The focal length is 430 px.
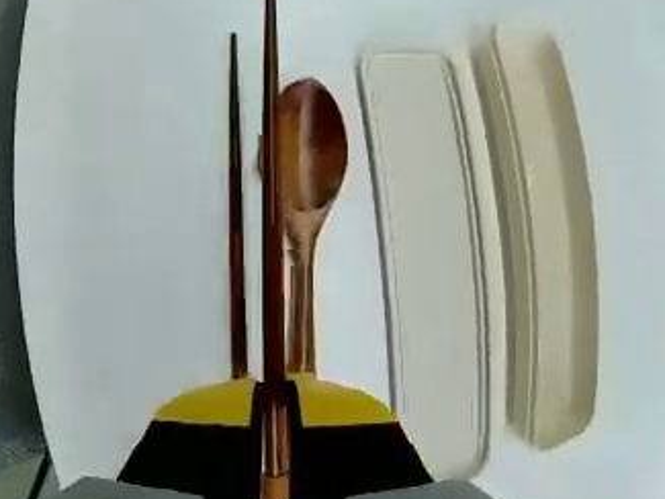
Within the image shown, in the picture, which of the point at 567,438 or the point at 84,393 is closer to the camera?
the point at 84,393

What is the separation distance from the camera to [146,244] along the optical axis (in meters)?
0.18

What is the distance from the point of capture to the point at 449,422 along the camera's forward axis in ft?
0.72

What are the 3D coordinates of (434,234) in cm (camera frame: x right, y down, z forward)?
(5.2, -0.7, 21.7)

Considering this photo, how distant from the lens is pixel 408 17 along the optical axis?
8.60 inches

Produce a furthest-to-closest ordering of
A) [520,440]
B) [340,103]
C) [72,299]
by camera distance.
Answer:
1. [520,440]
2. [340,103]
3. [72,299]

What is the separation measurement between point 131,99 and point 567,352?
0.899 feet

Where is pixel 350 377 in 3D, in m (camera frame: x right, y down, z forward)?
(0.010, 0.063, 0.208)

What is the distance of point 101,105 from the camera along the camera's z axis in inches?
7.09

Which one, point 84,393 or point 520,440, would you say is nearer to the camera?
point 84,393

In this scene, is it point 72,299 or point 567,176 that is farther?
point 567,176

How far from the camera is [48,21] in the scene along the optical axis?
0.17 m

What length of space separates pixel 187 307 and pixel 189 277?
14 millimetres

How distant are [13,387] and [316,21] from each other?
268 mm

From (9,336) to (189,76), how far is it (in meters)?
0.18

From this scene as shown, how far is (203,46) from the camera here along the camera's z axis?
7.55 inches

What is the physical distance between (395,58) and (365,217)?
0.09 meters

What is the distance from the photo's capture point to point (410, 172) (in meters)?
0.21

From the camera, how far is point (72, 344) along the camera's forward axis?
17.7 centimetres

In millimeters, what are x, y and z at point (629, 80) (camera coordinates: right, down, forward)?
(242, -119, 265)

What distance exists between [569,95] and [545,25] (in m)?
0.07

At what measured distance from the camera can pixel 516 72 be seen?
0.22m

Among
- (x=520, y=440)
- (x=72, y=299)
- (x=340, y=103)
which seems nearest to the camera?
(x=72, y=299)
